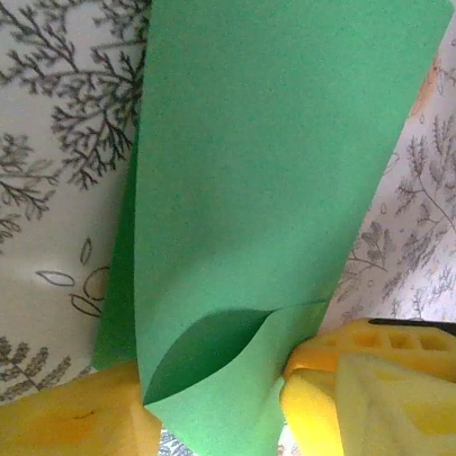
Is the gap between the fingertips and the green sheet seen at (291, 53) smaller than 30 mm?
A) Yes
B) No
B

